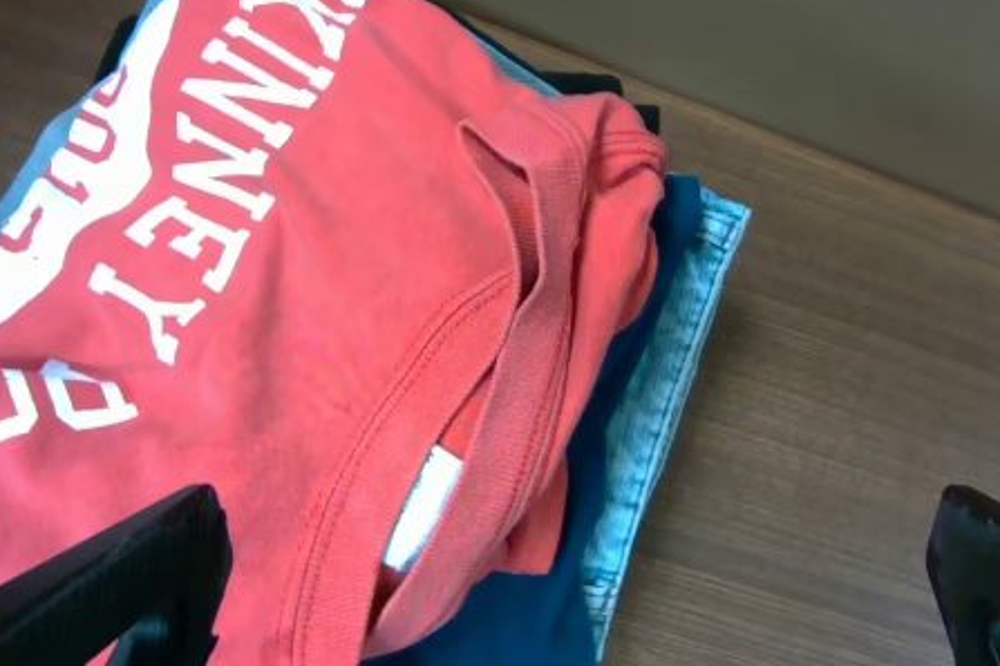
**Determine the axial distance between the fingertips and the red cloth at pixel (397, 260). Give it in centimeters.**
12.3 cm.

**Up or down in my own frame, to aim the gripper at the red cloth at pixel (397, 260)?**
Down.

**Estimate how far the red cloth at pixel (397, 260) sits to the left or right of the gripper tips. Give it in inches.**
Left 2.2 in.

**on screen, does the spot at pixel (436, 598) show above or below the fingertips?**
Below.

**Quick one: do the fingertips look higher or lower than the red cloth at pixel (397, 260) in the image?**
Lower.

